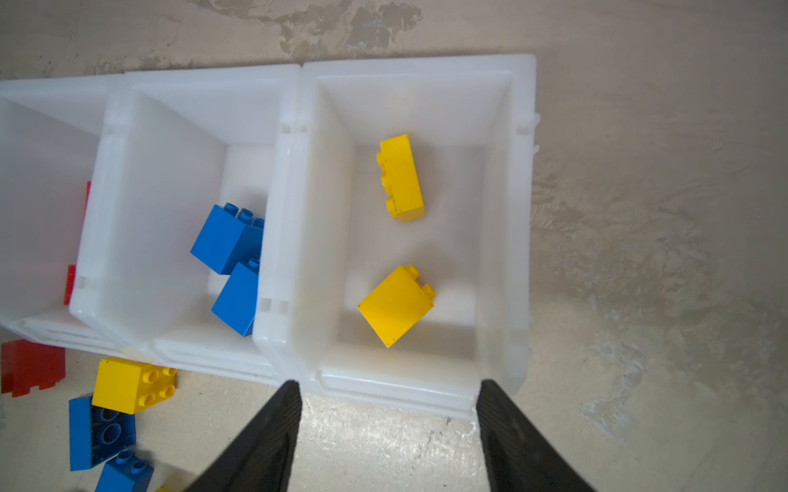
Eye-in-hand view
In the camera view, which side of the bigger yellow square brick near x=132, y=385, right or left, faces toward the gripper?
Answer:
right
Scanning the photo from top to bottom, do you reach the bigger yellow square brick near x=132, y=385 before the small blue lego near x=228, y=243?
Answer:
no
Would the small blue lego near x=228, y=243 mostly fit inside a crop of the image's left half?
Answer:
yes
